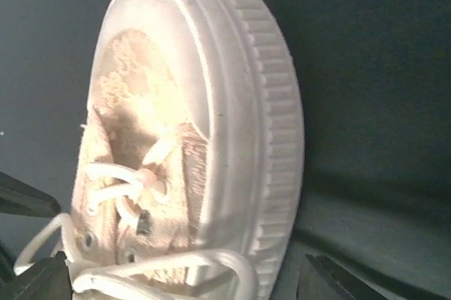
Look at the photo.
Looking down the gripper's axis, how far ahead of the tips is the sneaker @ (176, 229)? 3.5 centimeters
